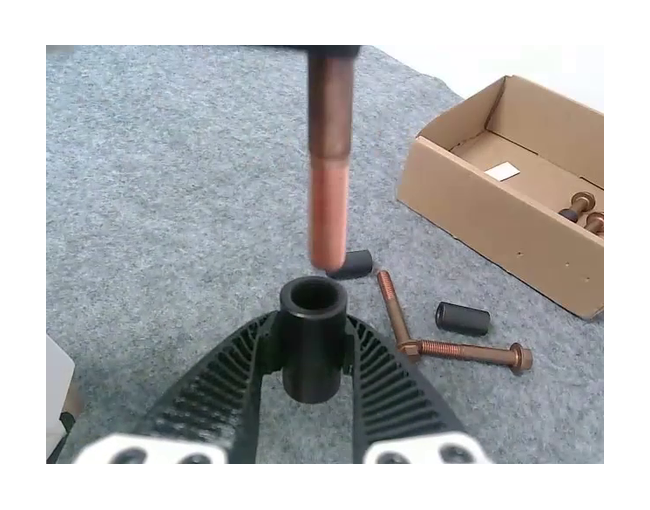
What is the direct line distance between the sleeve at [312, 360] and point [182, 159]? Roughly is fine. 30 centimeters
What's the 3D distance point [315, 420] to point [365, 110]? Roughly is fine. 35 centimeters
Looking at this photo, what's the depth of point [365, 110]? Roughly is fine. 45 centimeters
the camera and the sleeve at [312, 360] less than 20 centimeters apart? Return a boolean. True
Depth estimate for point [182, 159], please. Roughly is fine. 37 centimeters
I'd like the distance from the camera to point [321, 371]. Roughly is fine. 12 centimeters
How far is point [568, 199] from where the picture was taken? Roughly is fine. 40 centimeters
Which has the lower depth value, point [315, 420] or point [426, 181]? Point [315, 420]
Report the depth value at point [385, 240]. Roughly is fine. 33 centimeters
